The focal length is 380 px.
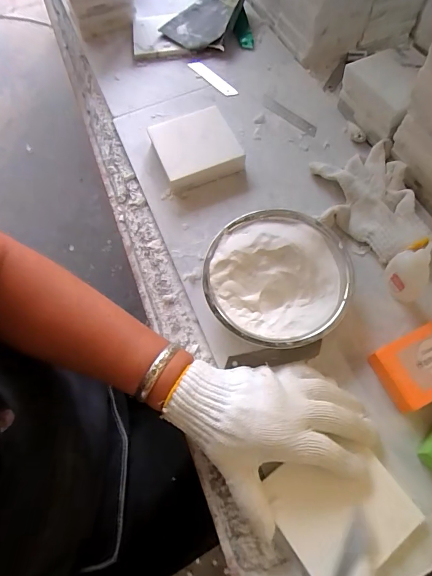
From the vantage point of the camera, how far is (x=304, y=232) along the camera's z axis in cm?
40.3

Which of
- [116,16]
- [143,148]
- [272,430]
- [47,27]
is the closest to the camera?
[272,430]

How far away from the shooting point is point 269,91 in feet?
1.788

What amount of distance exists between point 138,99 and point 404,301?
0.465 m

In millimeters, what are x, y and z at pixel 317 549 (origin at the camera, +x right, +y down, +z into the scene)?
(83, 207, 320)

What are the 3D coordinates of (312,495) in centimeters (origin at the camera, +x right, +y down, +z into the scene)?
(8.3, 17.4, 33.3)

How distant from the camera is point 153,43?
0.596m

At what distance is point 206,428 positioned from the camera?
32.4cm

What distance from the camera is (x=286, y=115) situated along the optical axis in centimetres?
52.3

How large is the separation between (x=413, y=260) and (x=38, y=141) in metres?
1.741

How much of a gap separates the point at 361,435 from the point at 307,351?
89 millimetres

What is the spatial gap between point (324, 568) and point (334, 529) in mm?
27

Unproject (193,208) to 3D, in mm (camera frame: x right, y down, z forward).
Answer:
(-27, -102, 472)

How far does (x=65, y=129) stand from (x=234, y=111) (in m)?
1.296

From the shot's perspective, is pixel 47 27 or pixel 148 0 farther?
pixel 47 27

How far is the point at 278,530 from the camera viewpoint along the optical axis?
1.100ft

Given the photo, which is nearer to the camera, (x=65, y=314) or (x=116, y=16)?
(x=65, y=314)

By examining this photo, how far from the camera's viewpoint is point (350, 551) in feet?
1.028

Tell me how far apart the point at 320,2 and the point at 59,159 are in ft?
4.498

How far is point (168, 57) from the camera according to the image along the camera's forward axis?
1.903 ft

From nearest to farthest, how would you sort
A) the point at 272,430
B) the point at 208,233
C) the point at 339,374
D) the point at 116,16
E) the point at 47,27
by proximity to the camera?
1. the point at 272,430
2. the point at 339,374
3. the point at 208,233
4. the point at 116,16
5. the point at 47,27

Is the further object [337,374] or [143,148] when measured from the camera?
[143,148]

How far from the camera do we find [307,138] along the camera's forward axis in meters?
0.499
